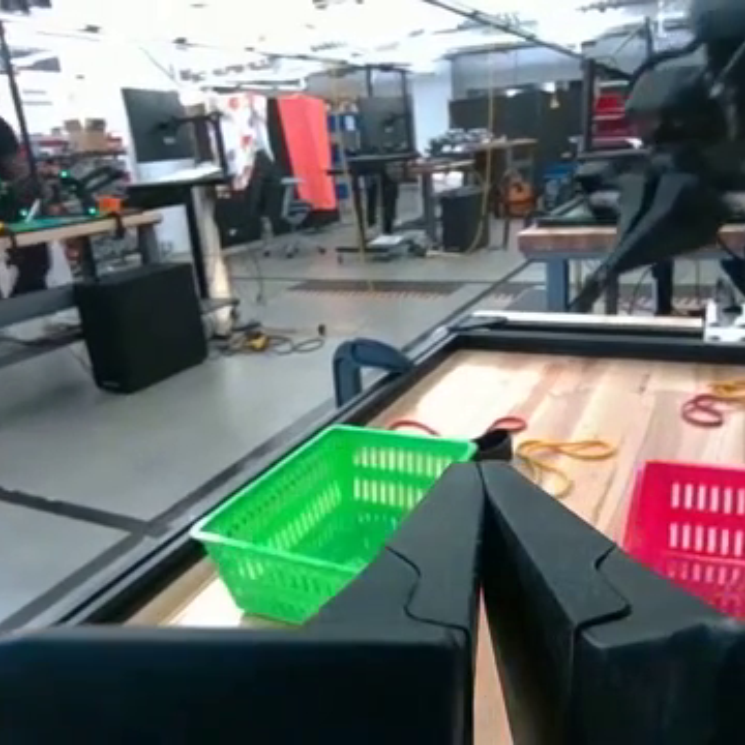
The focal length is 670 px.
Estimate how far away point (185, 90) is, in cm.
463.7
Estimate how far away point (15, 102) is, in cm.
371.3
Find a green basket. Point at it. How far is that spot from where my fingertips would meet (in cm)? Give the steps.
Where the fingertips would meet: at (484, 495), depth ≈ 11.0 cm
Green basket: at (325, 508), depth ≈ 45.7 cm
Forward = object depth − fingertip depth = 45.7 − 11.0 = 34.7 cm
Right of the fingertips ≈ -7.6 cm
Down from the fingertips ≈ 6.9 cm
Distance = √(forward² + right² + down²) = √(34.7² + (-7.6)² + 6.9²) = 36.2 cm
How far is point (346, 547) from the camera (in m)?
0.450
